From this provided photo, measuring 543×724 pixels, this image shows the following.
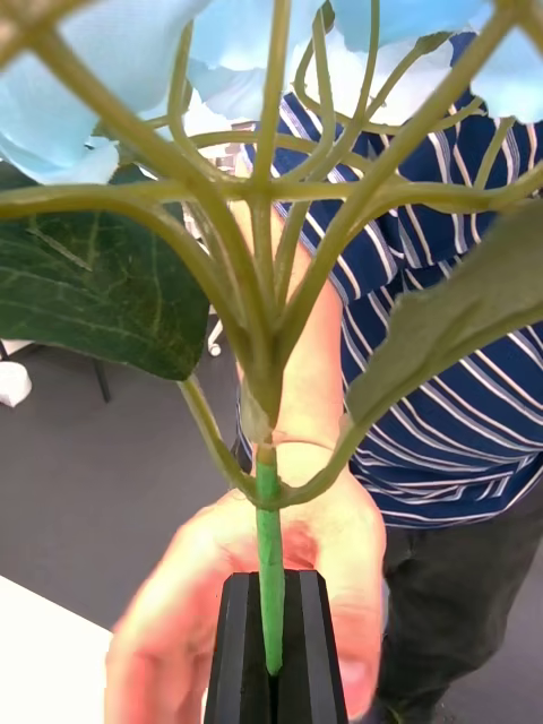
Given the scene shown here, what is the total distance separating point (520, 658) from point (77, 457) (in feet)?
5.139

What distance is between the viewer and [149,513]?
59.31 inches

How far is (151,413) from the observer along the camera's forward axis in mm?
1958

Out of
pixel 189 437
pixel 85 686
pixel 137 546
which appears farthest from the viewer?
pixel 189 437

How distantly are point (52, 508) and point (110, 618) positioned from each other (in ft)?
1.626

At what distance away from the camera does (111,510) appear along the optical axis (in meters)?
1.524

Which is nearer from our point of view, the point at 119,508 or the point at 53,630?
the point at 53,630

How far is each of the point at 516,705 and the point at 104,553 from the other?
1.159 m

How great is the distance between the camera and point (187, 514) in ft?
4.905

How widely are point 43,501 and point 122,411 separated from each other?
0.522 meters

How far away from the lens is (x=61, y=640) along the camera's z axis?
0.468 meters

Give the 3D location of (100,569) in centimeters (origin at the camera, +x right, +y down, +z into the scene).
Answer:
(-50.3, 62.6, 134.0)

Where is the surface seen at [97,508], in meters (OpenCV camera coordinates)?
(-0.581, 0.502, 1.532)

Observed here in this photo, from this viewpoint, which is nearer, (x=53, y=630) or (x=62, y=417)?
(x=53, y=630)

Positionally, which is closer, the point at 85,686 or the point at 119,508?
the point at 85,686

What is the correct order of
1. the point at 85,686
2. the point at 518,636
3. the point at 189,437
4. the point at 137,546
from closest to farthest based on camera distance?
the point at 85,686
the point at 518,636
the point at 137,546
the point at 189,437

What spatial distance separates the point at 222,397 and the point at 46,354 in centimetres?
110.9

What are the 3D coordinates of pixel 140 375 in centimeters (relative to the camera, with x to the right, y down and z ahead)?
(-62.7, 5.7, 223.1)

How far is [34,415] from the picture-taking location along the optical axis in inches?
78.42

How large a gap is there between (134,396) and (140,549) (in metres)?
0.835

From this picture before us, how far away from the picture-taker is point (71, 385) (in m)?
2.182

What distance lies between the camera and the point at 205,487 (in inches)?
62.61

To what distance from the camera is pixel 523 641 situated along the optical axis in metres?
1.117
